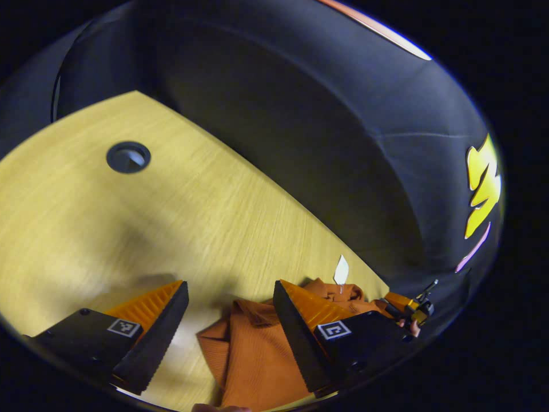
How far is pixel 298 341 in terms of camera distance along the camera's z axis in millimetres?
76

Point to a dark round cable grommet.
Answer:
(128, 157)

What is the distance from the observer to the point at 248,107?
0.236 meters

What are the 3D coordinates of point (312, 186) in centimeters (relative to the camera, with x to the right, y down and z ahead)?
(7.4, -4.1, 34.4)

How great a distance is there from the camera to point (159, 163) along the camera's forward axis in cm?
19.8

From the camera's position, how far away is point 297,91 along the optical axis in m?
0.206

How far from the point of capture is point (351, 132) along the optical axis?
0.242 metres

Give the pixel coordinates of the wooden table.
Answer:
(102,229)

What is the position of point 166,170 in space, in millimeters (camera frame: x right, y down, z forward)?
(-136, -53, 200)

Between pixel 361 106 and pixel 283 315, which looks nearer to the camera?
pixel 283 315

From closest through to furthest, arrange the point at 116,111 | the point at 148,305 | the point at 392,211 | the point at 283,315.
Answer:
the point at 148,305 → the point at 283,315 → the point at 116,111 → the point at 392,211

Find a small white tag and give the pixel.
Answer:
(341, 269)

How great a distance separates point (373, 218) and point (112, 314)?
458 mm

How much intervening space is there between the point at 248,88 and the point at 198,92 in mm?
83

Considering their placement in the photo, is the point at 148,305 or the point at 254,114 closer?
the point at 148,305

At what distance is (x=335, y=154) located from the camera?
0.279 meters

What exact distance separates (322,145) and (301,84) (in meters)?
0.112

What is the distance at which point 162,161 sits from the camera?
20.3 cm

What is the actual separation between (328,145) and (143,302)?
311mm

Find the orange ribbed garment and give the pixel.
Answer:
[250, 355]

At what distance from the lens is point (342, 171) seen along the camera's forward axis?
0.303 meters
